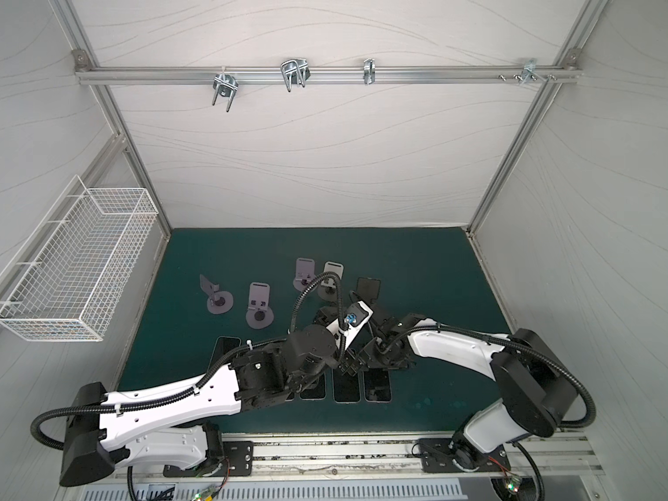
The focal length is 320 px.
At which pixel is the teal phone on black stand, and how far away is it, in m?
(345, 392), 0.850 m
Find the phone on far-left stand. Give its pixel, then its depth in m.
(318, 392), 0.842 m
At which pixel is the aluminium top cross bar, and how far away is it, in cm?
(512, 74), 81.6 cm
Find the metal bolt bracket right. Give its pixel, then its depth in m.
(530, 69), 0.782 m
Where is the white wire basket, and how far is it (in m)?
(73, 279), 0.698 m
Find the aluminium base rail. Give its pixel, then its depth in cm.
(567, 458), 75.6 cm
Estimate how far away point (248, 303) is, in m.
0.951
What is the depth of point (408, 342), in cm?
63.6
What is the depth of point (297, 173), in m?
1.087
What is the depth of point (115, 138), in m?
0.933
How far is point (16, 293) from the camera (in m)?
0.581
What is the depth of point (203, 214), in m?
1.221
